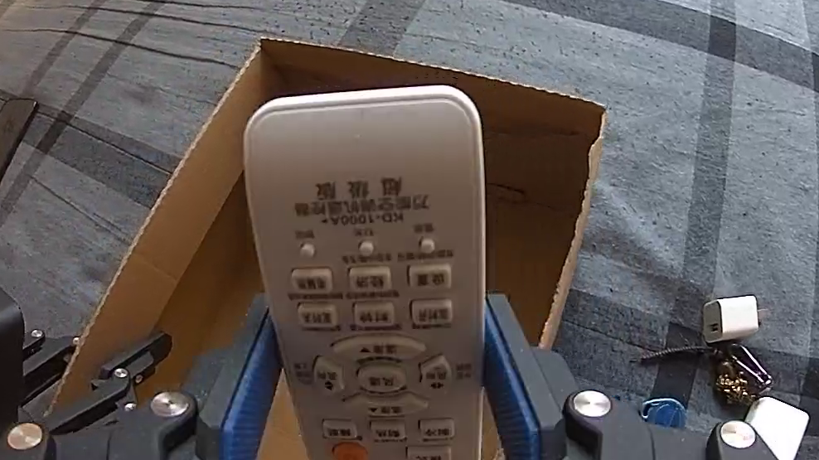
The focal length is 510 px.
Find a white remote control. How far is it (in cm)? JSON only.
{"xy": [370, 229], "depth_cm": 9.8}
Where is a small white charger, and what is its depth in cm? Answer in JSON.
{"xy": [729, 317], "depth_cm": 25.3}
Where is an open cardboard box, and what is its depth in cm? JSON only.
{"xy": [209, 238], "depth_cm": 30.9}
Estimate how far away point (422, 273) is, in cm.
10.0
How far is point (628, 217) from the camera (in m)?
0.319
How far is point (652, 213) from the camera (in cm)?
32.0
